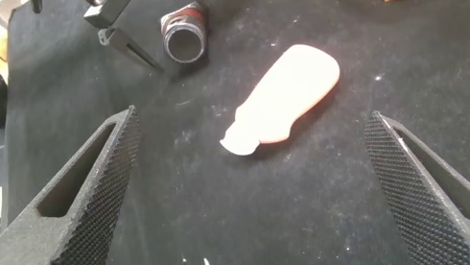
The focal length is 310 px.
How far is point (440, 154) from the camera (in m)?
0.22
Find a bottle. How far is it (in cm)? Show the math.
Pixel: (298, 81)
Edge pixels: (233, 153), (324, 52)
Size in the image = sqrt((324 - 233)^2 + (153 - 52)^2) = 136 px
Physical size: about 11.9 cm
Depth = focal length * physical size / size in the image = 310 * 11.9 / 136 = 27.1 cm
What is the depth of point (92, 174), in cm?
9.4
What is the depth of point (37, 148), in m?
0.38
